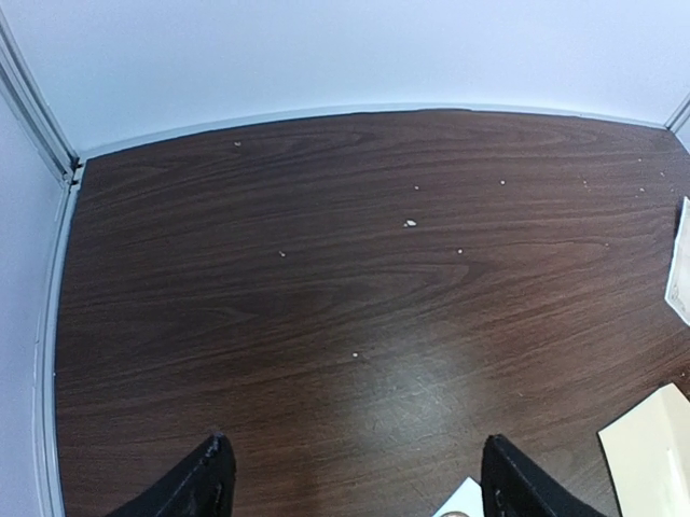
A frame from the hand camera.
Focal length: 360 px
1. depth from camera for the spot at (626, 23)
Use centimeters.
~36.3 centimeters
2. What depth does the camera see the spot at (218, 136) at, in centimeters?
~38.8 centimeters
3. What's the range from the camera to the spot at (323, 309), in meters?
~0.301 meters
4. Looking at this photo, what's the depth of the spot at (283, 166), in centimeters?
~37.2 centimeters
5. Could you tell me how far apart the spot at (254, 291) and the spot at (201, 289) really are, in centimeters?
~4.9 centimeters
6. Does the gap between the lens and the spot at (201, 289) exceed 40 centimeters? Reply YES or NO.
NO
